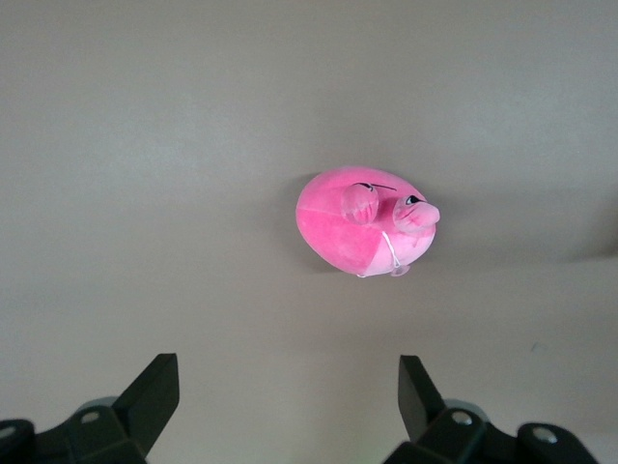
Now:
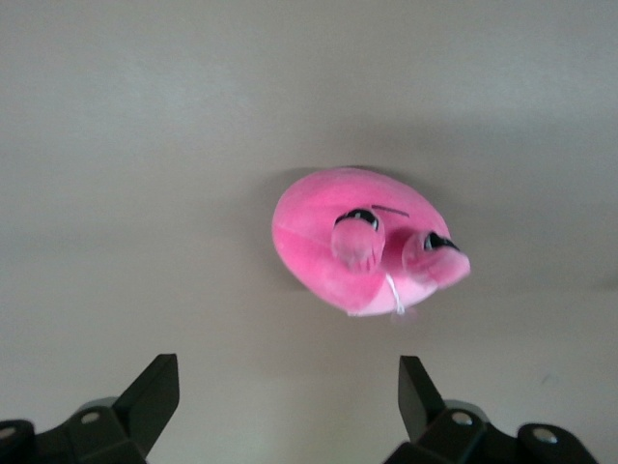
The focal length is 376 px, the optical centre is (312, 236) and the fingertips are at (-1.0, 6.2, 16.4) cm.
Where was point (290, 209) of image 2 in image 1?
[309, 194]
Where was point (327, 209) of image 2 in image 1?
[337, 189]
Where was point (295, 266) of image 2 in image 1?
[315, 239]
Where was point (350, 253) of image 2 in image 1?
[353, 206]
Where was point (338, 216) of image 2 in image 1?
[345, 189]
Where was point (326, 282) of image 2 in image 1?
[339, 247]
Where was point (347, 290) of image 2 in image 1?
[355, 249]
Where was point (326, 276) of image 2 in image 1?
[339, 241]
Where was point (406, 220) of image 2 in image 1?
[394, 192]
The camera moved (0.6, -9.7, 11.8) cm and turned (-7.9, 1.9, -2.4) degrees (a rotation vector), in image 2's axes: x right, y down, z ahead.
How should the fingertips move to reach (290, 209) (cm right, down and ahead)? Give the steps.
Match in image 1: (309, 194)
Lens distortion: small
Corrected for the turn = (309, 194) rotated by (7.9, -1.9, 2.4) degrees = (299, 140)
Parallax in y = 140 - 209 = -69 px
Pixels from centre = 140 - 236 = -96 px
Depth = (focal length * move down - pixels from centre * move ahead) / parallax = (376 * (-9.7) - (-96) * 11.8) / (-69) = (-3647.2 - (-1132.8)) / (-69) = -2514.4 / (-69) = 36.4 cm
Right of the camera = (x - centre x) * depth / focal length = (290 - 312) * 36.4 / 376 = -2.1 cm
Down from the camera = (y - centre y) * depth / focal length = (209 - 236) * 36.4 / 376 = -2.6 cm
Offset = (right, down, depth) - fingertips = (-2.1, -2.6, 36.4) - (-1.0, 6.2, 16.4) = (-1.1, -8.8, 20.0) cm
Between the fingers? no
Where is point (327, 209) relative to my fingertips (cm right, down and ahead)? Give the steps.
Match in image 1: (337, 189)
Lens distortion: small
Corrected for the turn = (337, 189) rotated by (7.9, -1.9, 2.4) degrees = (328, 136)
Parallax in y = 136 - 209 = -73 px
Pixels from centre = 136 - 236 = -100 px
Depth = (focal length * move down - pixels from centre * move ahead) / parallax = (376 * (-9.7) - (-100) * 11.8) / (-73) = (-3647.2 - (-1180)) / (-73) = -2467.2 / (-73) = 33.8 cm
Right of the camera = (x - centre x) * depth / focal length = (327 - 312) * 33.8 / 376 = 1.3 cm
Down from the camera = (y - centre y) * depth / focal length = (209 - 236) * 33.8 / 376 = -2.4 cm
Offset = (right, down, depth) - fingertips = (1.3, -2.4, 33.8) - (-1.0, 6.2, 16.4) = (2.3, -8.6, 17.4) cm
Between the fingers? no
